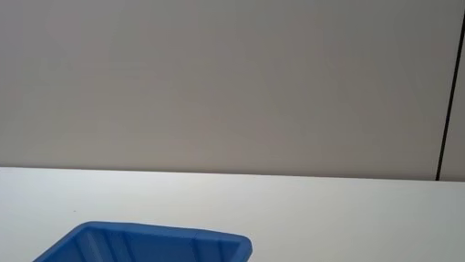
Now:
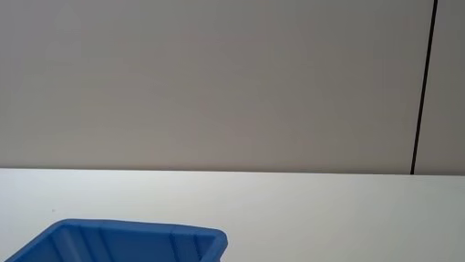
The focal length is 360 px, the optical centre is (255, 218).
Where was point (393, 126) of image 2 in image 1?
[419, 130]
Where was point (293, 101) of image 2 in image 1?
[316, 105]
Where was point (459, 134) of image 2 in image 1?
out of view
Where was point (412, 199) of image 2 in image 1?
[438, 206]
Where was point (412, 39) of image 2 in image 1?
[441, 42]
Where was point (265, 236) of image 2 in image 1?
[287, 242]
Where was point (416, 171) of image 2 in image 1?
[441, 176]
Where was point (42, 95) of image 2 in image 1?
[66, 98]
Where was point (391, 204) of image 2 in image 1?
[417, 210]
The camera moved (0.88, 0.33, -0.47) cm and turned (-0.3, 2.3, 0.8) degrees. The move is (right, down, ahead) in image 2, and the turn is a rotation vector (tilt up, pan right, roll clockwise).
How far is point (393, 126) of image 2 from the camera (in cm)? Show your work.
In image 1: (419, 130)
Lens distortion: small
Without the rotation = (419, 130) rotated by (0.3, -2.3, -0.8) degrees = (401, 127)
Shift in x = 401 - 393 = 8 px, too small to triangulate
Depth ≈ 47.7 cm
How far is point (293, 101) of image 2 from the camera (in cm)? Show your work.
In image 1: (316, 105)
Lens distortion: small
Without the rotation = (316, 105) rotated by (0.3, -2.3, -0.8) degrees = (300, 103)
Shift in x = 300 - 293 = 7 px, too small to triangulate
Depth ≈ 49.2 cm
